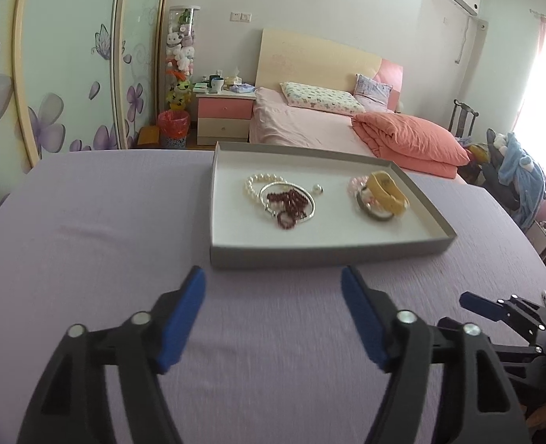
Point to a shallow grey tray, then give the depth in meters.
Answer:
[327,256], 0.235 meters

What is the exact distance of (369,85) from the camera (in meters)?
1.877

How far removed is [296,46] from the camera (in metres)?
1.695

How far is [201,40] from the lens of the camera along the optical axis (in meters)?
1.580

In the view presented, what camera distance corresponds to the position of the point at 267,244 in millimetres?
260

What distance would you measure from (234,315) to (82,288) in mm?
152

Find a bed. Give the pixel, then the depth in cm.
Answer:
(315, 125), 143.2 cm

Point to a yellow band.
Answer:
(388, 189)

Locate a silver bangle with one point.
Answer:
(307, 217)

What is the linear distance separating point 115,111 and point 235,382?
59.43 inches

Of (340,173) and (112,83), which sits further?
(112,83)

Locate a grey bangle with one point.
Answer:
(374, 214)

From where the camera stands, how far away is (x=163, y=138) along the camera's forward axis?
166.3 centimetres

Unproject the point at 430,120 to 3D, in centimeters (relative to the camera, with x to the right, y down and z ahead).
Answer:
(201.5, -126.1, 241.7)

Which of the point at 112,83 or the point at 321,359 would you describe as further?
the point at 112,83

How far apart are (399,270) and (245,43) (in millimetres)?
2154

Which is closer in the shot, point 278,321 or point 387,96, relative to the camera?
point 278,321

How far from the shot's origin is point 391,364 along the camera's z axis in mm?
61

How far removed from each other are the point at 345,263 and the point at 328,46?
7.279ft

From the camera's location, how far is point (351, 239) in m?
0.287

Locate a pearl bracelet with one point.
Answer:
(253, 185)

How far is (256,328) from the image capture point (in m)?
0.190

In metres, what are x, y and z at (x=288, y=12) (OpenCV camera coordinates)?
(0.135, -1.791, 1.510)
